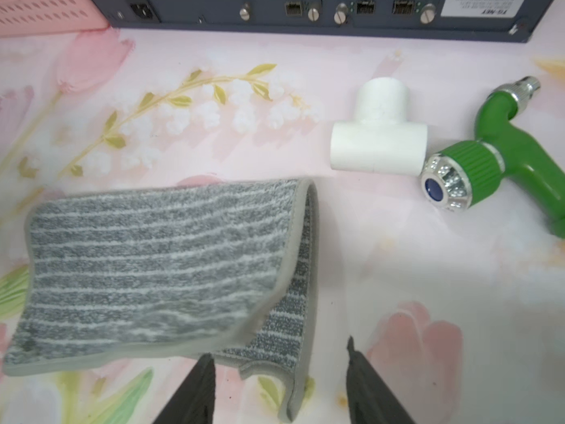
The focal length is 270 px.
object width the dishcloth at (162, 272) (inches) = 5.1
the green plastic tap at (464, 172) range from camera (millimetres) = 158
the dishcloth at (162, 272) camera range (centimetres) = 21.7
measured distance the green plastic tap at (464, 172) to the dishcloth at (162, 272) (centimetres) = 21.9
